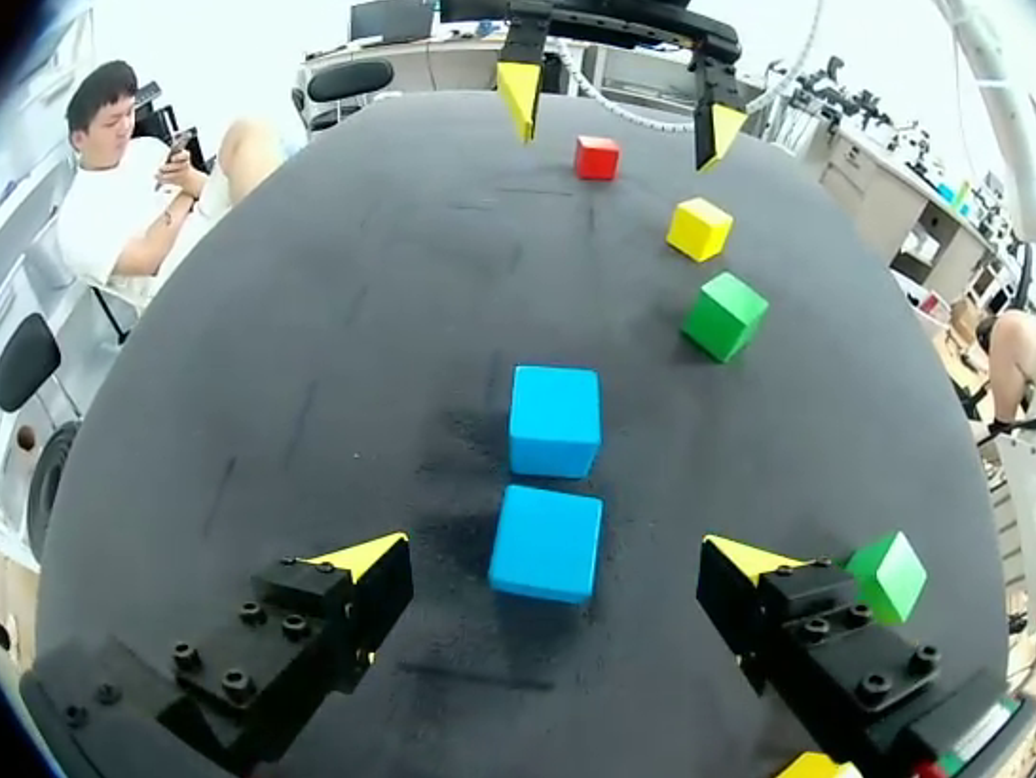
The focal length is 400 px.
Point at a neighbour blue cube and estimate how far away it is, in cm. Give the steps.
Location: (545, 547)
Endpoints: (496, 536), (596, 552)
Size in pixels = sqrt((596 - 496)^2 + (552 - 536)^2) = 101 px
Real size: about 2.9 cm
Depth = focal length * real size / size in pixels = 400 * 2.9 / 101 = 11.5 cm
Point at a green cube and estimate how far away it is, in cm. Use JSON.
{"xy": [727, 315], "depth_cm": 17.7}
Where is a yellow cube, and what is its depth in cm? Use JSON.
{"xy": [701, 224], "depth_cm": 22.7}
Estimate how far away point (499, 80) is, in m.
0.146
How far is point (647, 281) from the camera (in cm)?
22.8
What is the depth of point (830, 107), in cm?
124.6
